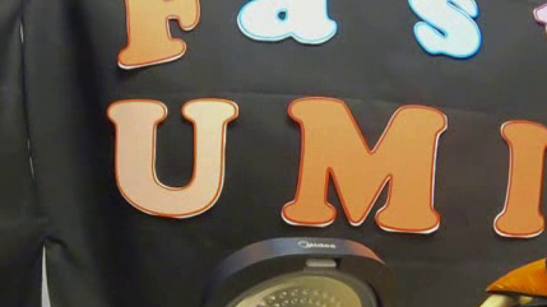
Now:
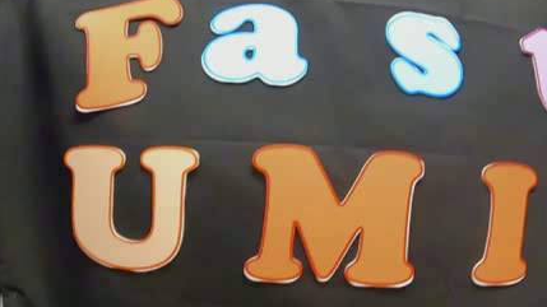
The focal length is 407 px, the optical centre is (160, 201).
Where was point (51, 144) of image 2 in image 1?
[93, 100]
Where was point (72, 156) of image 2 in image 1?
[115, 109]
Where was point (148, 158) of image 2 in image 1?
[189, 110]
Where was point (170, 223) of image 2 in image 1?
[211, 170]
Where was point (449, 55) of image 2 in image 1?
[468, 21]
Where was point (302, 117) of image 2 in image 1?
[333, 73]
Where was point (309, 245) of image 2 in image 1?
[342, 190]
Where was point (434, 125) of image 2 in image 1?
[455, 83]
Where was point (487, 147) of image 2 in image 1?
[506, 105]
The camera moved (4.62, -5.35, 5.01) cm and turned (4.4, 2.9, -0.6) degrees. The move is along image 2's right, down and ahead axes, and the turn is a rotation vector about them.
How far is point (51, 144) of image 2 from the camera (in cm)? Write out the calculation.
In image 1: (93, 100)
Lens distortion: too large to triangulate
Depth ~ 89.1 cm
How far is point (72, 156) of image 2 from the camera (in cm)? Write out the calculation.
In image 1: (115, 109)
Lens distortion: too large to triangulate
Depth ~ 85.1 cm
